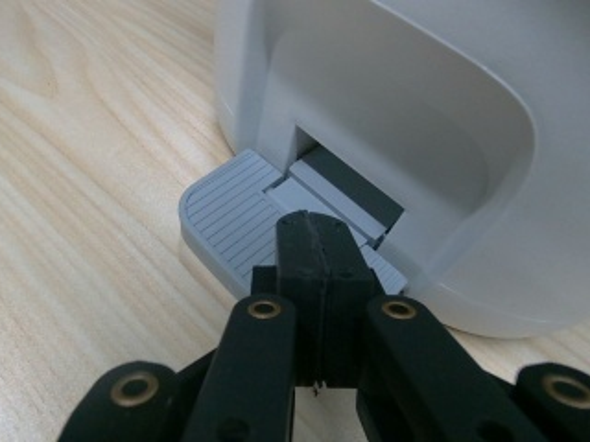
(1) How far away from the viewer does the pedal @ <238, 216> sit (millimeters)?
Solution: 121
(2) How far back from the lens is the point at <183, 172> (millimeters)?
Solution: 143
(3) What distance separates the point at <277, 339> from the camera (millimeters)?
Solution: 64
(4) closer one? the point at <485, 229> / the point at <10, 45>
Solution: point at <485, 229>
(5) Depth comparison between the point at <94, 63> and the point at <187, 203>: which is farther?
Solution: point at <94, 63>
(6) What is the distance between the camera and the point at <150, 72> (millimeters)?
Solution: 172
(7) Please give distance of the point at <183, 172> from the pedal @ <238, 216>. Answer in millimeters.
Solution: 36
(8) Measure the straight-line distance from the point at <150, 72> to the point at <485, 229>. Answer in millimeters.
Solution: 150
